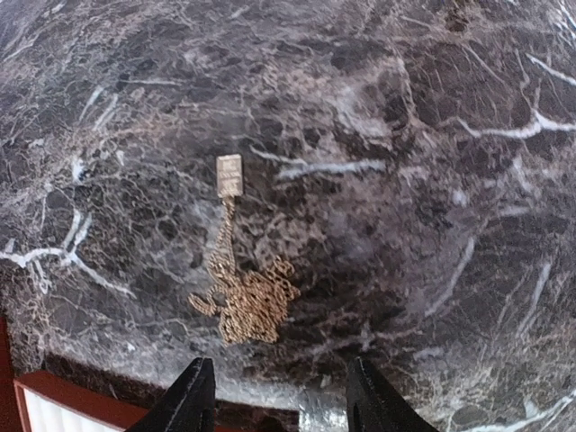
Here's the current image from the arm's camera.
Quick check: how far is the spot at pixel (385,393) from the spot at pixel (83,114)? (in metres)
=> 0.195 m
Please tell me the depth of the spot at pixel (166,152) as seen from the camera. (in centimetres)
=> 14.0 cm
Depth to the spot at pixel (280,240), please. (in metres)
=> 0.131 m
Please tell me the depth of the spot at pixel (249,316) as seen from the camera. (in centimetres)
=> 12.5 cm
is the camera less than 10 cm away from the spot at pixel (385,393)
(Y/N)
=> Y
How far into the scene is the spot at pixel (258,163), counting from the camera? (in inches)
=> 5.3 in
